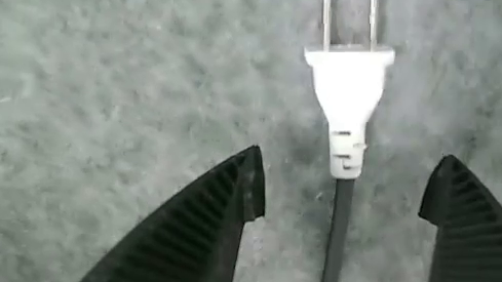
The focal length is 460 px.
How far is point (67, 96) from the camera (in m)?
0.135
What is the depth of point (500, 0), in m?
0.143
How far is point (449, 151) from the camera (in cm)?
15.9
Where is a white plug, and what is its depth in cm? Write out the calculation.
Pixel: (349, 71)
Edges: (313, 73), (382, 94)
Span in pixels = √((382 - 313)² + (94 - 73)²) = 72 px
True span ≈ 2.2 cm
Depth = focal length · true span / span in pixels = 460 · 2.2 / 72 = 14.1 cm
